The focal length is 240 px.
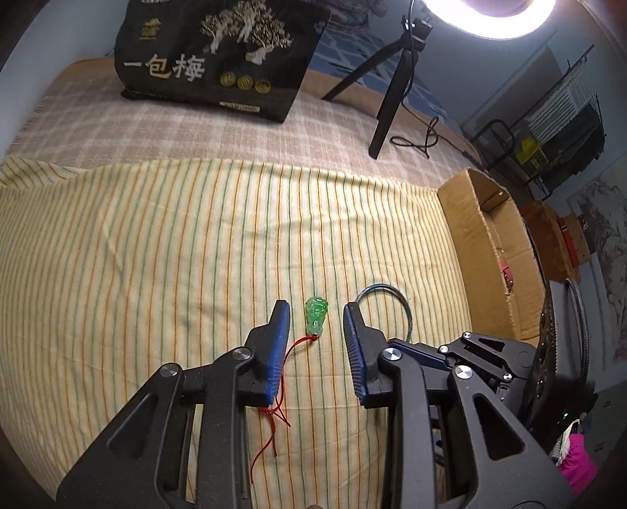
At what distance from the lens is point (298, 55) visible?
0.617ft

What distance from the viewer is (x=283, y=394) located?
14.4 cm

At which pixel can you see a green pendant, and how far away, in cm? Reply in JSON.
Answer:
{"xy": [316, 319], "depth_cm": 17.4}

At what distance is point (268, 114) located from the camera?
0.25m

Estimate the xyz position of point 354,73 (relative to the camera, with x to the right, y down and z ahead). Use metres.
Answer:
(0.056, -0.245, 0.274)

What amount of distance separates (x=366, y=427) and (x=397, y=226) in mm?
200

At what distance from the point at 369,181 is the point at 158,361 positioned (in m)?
0.26

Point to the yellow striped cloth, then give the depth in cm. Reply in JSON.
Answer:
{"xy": [157, 255], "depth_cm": 14.8}

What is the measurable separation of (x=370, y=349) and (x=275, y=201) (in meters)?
0.15

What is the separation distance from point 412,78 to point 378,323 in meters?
0.29

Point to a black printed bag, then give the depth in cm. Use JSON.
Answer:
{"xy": [220, 55], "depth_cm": 17.5}

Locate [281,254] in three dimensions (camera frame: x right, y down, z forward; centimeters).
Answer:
(-2.5, 0.5, 18.8)

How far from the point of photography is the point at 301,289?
0.598 ft

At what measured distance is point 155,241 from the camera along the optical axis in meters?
0.15

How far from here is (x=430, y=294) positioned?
0.23 m

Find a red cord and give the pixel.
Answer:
(274, 423)

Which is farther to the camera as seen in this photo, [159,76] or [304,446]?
[159,76]

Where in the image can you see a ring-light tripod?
(392,98)

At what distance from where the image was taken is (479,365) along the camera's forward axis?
131mm

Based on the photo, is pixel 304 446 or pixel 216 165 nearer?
pixel 304 446

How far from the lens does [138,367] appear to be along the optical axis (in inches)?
4.40

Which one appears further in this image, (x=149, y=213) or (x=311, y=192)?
(x=311, y=192)
